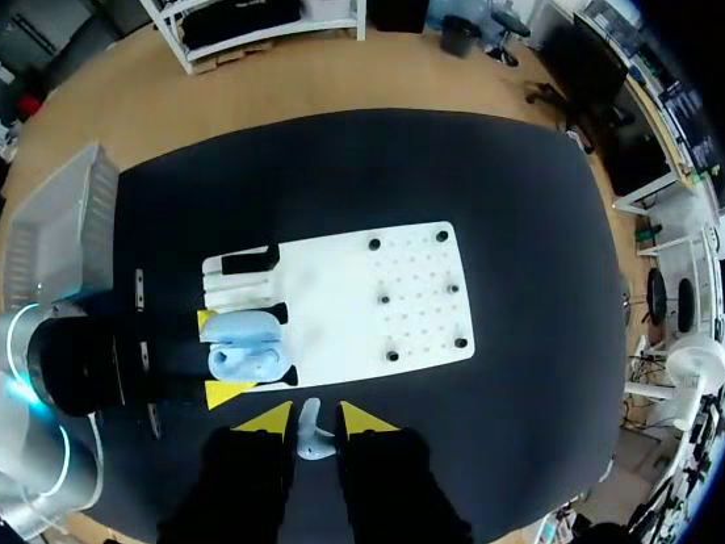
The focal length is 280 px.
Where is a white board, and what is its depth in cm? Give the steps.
Position in the image: (332, 281)
Edge pixels: (326, 236), (349, 380)
Span in the image = sqrt((349 - 326)**2 + (380 - 236)**2) = 146 px
Physical span ~ 15.7 cm
Depth = focal length * physical span / span in the image = 280 * 15.7 / 146 = 30.1 cm
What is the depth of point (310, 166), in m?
0.311
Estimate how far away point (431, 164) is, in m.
0.305
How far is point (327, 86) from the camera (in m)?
1.128
